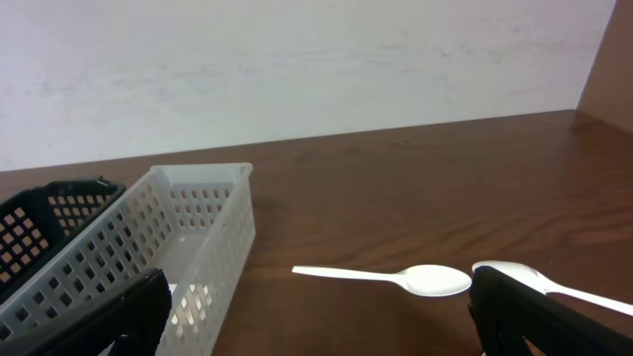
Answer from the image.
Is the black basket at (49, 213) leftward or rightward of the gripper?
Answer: Left, as far as I can tell.
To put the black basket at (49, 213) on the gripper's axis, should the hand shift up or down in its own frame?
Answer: In the gripper's frame, pointing straight at the black basket at (49, 213) requires the gripper to move down.
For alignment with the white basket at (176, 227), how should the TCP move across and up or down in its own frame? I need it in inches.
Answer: Move the gripper 7 inches left and 6 inches down.
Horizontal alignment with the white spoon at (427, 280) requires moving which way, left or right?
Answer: Right.
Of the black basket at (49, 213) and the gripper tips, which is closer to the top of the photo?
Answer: The black basket at (49, 213) is closer to the top edge than the gripper tips.
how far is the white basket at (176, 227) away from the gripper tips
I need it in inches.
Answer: Looks like 13 inches.
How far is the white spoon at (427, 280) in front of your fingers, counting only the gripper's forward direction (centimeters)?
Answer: 16 centimeters.
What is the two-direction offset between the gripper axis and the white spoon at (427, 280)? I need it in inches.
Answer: To line the gripper up with the white spoon at (427, 280) in its own frame, it should move 4 inches right and 6 inches down.
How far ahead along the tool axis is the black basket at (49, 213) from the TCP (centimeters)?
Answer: 23 centimeters forward.
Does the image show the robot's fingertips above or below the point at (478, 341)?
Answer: The robot's fingertips appear above the point at (478, 341) in the image.
